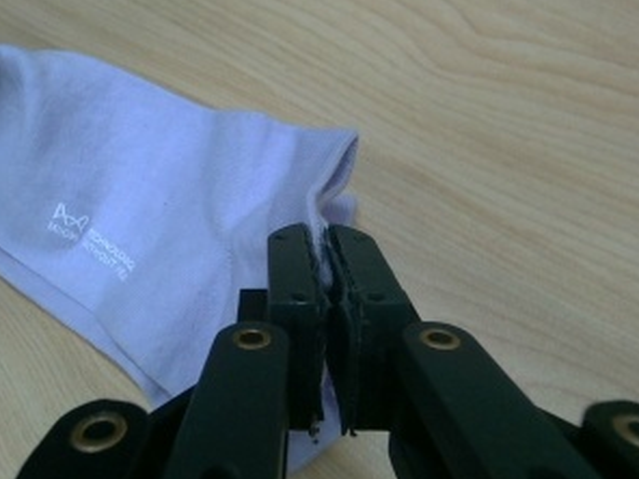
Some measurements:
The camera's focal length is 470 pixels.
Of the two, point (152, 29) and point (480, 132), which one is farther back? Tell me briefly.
Farther: point (152, 29)
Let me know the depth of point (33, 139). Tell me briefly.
Maybe 6.3 inches.
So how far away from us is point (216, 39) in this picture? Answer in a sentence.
Point (216, 39) sits about 8.2 inches away.
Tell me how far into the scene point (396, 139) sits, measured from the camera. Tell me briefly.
7.1 inches.
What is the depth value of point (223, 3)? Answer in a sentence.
It's roughly 8.7 inches from the lens.
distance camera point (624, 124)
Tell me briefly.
Close to 7.0 inches.
